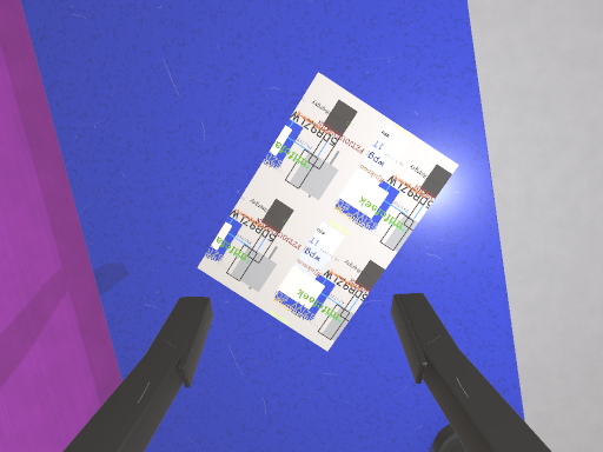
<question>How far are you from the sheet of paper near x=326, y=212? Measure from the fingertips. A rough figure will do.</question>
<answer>approx. 29 centimetres</answer>
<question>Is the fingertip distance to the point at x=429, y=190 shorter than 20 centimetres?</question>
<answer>nope</answer>
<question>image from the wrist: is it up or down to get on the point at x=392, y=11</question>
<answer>up</answer>
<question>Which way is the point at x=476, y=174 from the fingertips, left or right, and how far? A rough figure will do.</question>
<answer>22 centimetres right</answer>
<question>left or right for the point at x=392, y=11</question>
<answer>right</answer>
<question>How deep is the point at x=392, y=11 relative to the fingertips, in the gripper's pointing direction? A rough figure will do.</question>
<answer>approx. 36 centimetres</answer>
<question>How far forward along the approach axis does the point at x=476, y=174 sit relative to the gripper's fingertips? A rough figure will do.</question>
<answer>approx. 28 centimetres</answer>
